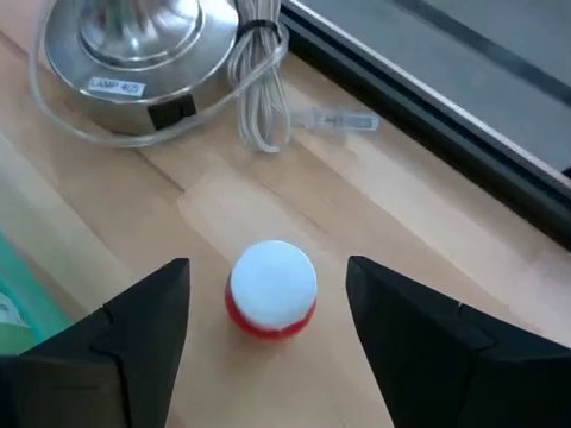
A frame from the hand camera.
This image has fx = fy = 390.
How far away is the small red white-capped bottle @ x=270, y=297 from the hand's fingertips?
roughly 11 mm

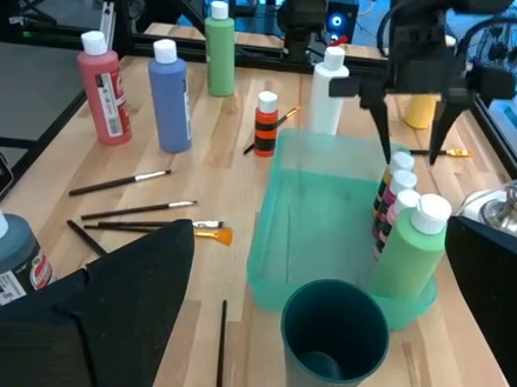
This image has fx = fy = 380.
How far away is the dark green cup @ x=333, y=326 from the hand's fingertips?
roughly 266 mm

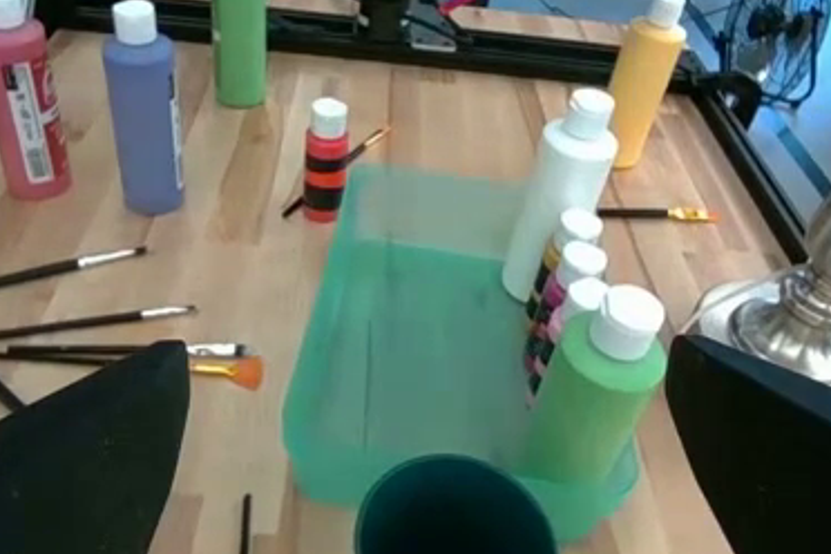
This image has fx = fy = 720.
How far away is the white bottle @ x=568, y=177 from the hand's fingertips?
roughly 378 mm

